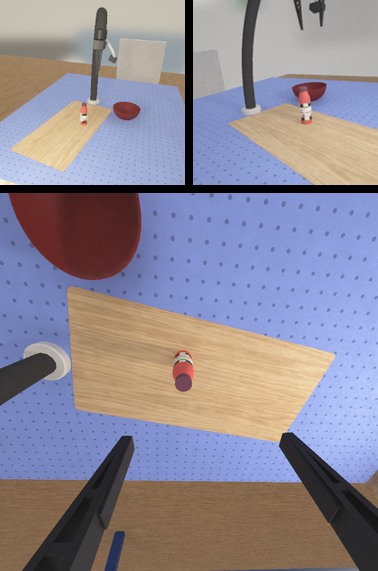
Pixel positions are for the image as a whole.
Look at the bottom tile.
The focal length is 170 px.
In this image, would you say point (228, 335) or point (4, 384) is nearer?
point (4, 384)

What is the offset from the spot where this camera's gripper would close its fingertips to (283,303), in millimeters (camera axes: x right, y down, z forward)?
(196, -200, 281)

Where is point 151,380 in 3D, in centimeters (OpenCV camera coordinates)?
(-9.7, -0.3, 43.9)

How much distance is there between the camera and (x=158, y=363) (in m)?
0.418

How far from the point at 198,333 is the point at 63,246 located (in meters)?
0.282

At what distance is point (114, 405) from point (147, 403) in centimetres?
9.1

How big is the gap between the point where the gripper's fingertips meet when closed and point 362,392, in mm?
625

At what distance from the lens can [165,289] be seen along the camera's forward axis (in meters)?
0.348

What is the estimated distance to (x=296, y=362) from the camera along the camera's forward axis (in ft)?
1.416

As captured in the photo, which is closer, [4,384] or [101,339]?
[4,384]

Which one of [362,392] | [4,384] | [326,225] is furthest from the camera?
[362,392]

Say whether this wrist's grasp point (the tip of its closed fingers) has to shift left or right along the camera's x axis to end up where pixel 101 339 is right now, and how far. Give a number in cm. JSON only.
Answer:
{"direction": "left", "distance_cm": 20.8}

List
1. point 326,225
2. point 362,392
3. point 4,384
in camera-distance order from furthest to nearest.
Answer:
point 362,392, point 326,225, point 4,384

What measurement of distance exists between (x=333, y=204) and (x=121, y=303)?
1.393 feet

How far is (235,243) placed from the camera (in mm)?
318

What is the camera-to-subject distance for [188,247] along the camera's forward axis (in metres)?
0.318

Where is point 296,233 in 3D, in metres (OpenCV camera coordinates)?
(0.198, -0.275, 0.314)

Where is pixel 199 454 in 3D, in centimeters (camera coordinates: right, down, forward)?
(3.5, 24.4, 57.2)

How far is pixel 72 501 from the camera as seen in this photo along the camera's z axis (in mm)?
2066

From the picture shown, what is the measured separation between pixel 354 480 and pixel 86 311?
107.1cm

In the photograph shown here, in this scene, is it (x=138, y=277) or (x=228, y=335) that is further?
(x=228, y=335)

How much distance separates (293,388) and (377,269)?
29.1cm

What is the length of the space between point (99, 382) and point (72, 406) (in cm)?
11.7

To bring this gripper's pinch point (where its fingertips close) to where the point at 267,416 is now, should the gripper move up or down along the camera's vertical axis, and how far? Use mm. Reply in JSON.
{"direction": "down", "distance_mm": 74}

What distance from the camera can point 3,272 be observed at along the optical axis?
32.4 cm

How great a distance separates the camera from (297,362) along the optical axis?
43.1 centimetres

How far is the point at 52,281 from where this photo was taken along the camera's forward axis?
33.4 cm
